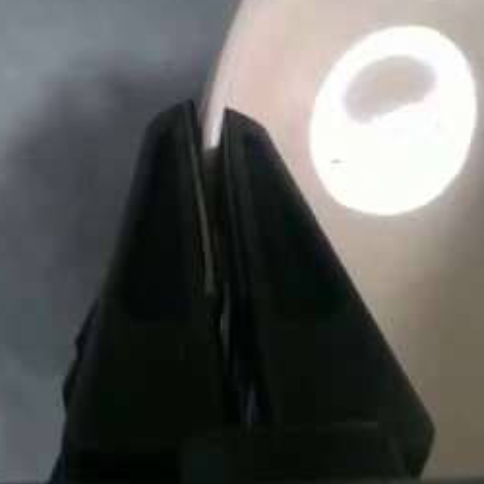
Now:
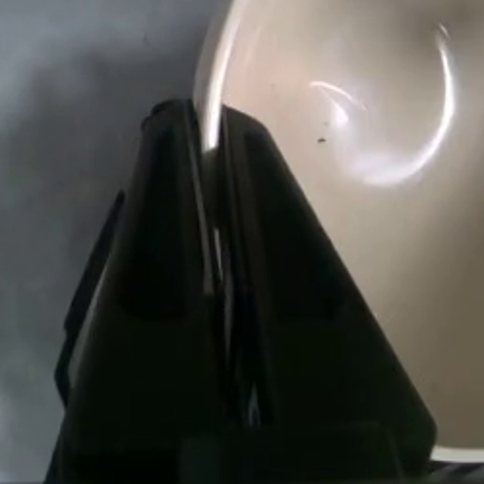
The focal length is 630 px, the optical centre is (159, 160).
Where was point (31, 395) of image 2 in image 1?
[24, 405]
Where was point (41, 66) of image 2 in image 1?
[65, 80]
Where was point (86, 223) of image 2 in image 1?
[94, 238]
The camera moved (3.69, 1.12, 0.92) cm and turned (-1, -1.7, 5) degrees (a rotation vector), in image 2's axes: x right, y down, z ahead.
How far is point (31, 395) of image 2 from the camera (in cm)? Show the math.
Same point in image 1: (24, 405)
Lens distortion: small
Corrected for the turn = (24, 405) rotated by (1, 1.7, -5) degrees = (65, 401)
Shift in x = 65 - 31 = 34 px
Pixels from centre = 65 - 159 = -94 px
Depth = (focal length · move right - pixels from centre · move ahead) / shift = (630 · 3.69 - (-94) · 0.92) / 34 = (2324.7 - (-86.48)) / 34 = 2411.18 / 34 = 70.9 cm
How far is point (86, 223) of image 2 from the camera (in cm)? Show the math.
Same point in image 1: (94, 238)
Lens distortion: small
Corrected for the turn = (94, 238) rotated by (1, 1.7, -5) degrees = (119, 231)
Shift in x = 119 - 86 = 33 px
Pixels from centre = 119 - 159 = -40 px
Depth = (focal length · move right - pixels from centre · move ahead) / shift = (630 · 3.69 - (-40) · 0.92) / 33 = (2324.7 - (-36.8)) / 33 = 2361.5 / 33 = 71.6 cm
